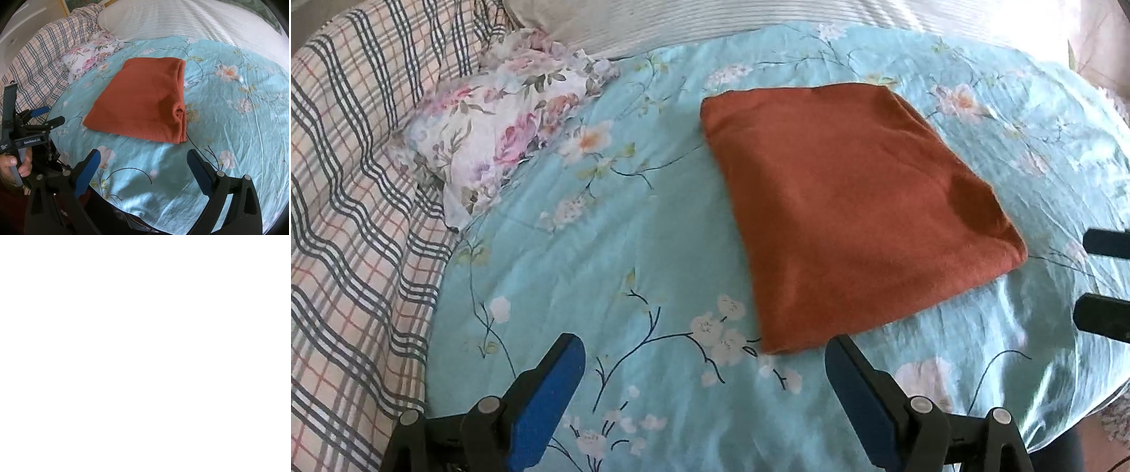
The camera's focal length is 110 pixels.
Operator: what's the real distance the rust-orange cloth @ [142, 101] to the pale blue flowered sheet @ [225, 126]
Robot: 18.1cm.
Operator: Camera-to-point [222, 43] range?
Robot: 33.9cm.
Operator: For this image, is the camera closer to point [228, 157] or not, when compared with the rust-orange cloth @ [142, 101]?
Robot: Yes.
Operator: What depth would a depth sensor at the camera report for the pale blue flowered sheet @ [225, 126]?
Robot: 16.5cm.
Operator: Where along the depth axis is point [76, 173], counting from the camera?
Robot: 6.8cm.
